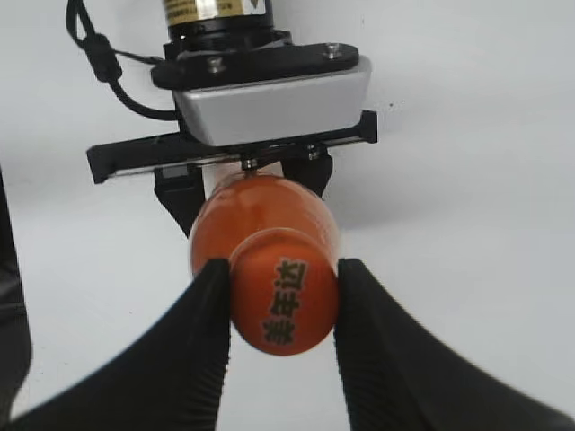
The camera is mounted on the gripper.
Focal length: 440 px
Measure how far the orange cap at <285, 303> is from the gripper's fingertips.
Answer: 1.4cm
